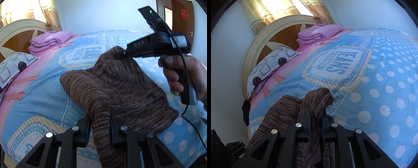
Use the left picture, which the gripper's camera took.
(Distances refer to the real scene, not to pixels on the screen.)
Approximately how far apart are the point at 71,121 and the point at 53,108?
2.57 inches

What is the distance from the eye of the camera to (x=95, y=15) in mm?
1673

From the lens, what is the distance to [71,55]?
1.539 ft

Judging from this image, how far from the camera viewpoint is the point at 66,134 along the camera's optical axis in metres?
0.059

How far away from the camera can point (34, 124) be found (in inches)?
5.90

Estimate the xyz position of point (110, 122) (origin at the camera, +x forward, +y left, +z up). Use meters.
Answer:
(0.088, -0.008, -0.041)

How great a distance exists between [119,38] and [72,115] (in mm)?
712

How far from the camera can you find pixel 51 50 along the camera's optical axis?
61.3 centimetres

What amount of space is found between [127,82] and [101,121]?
119 millimetres

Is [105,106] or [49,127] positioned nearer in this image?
[105,106]

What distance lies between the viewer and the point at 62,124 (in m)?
0.158

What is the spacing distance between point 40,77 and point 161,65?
0.422 metres

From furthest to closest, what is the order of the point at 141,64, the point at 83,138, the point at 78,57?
the point at 78,57 → the point at 141,64 → the point at 83,138

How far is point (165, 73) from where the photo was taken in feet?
0.443

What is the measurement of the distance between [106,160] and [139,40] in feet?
0.563

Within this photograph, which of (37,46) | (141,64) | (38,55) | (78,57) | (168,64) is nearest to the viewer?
(168,64)

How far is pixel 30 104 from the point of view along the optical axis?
197 mm

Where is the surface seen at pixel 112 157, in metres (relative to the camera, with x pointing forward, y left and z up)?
(0.068, -0.011, -0.078)

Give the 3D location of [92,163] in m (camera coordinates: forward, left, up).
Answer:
(0.105, 0.018, -0.138)

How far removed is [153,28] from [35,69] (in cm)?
54.7

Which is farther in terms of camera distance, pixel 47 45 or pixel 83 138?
pixel 47 45

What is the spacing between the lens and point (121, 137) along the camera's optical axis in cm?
6.5

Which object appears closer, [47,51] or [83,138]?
[83,138]
